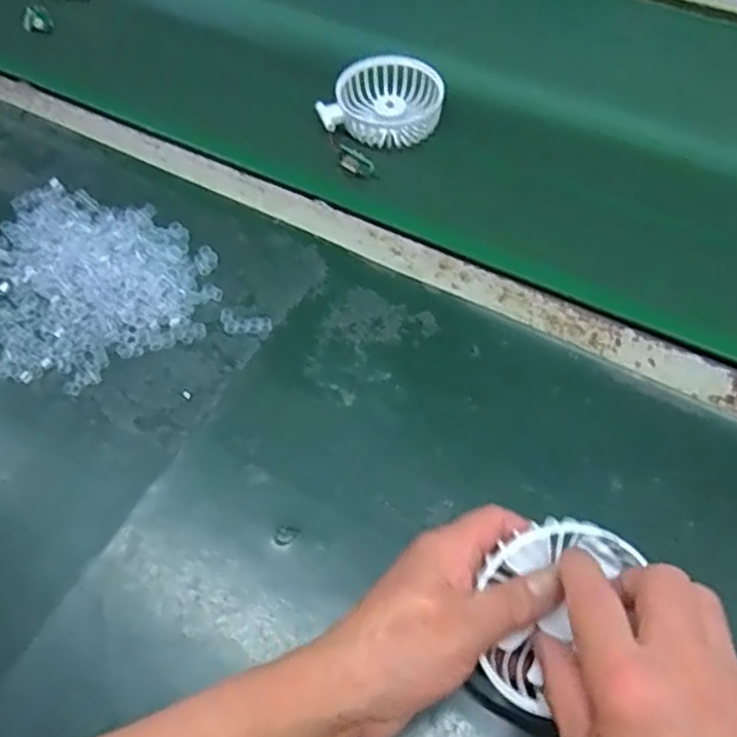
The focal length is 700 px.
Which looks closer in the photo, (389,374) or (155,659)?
(155,659)

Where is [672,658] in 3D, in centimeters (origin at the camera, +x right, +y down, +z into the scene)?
(11.5, 11.0, 26.7)

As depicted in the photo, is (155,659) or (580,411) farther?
(580,411)

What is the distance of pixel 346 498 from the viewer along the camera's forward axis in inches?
17.00

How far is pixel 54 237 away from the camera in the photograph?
1.739ft

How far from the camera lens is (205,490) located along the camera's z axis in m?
0.435

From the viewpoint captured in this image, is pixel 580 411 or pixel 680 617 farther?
pixel 580 411

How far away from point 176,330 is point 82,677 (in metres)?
0.224

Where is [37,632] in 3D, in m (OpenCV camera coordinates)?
(-0.185, 0.147, 0.393)

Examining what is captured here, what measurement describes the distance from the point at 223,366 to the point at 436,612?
24.1cm

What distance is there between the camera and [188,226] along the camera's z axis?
0.542m

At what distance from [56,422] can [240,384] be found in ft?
0.398

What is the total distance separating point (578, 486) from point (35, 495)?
1.101 ft

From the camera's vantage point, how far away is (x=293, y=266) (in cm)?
52.1

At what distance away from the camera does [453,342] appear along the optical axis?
486mm

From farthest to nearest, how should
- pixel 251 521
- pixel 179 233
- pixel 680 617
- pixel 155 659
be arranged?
pixel 179 233 → pixel 251 521 → pixel 155 659 → pixel 680 617

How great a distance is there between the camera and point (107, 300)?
0.498 metres

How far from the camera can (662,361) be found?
47.3cm

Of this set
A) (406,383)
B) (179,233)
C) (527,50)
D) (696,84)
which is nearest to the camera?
(406,383)

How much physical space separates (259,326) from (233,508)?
0.434ft

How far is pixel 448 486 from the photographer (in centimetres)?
43.7

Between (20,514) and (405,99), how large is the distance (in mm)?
437

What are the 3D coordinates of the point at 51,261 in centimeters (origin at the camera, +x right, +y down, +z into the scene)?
(-23.4, -7.9, 52.0)
